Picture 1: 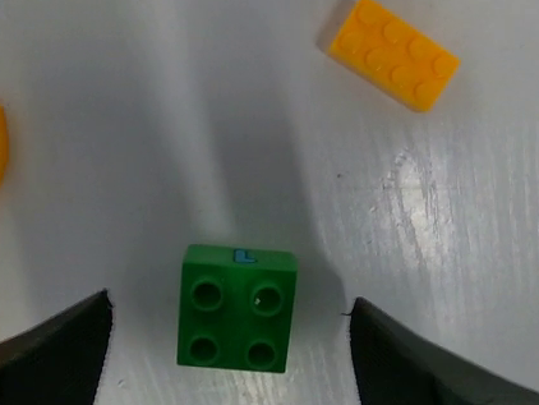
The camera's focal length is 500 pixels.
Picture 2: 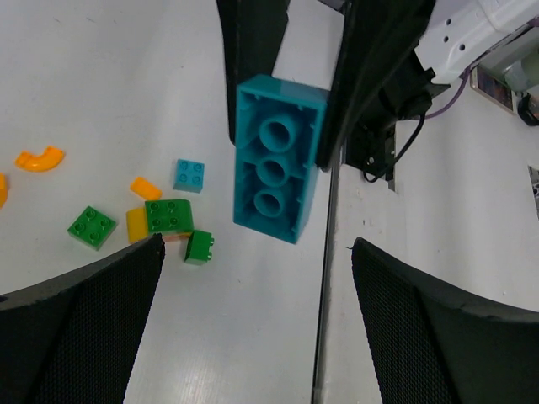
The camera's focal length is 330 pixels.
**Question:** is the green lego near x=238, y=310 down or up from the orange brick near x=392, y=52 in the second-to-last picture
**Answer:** Down

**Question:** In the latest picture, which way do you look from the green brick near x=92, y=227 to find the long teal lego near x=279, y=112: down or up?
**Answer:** Up

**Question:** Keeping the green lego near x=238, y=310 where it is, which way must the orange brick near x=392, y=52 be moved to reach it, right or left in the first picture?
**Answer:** Left

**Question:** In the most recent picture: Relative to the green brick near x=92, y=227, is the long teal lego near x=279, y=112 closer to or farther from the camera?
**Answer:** Closer

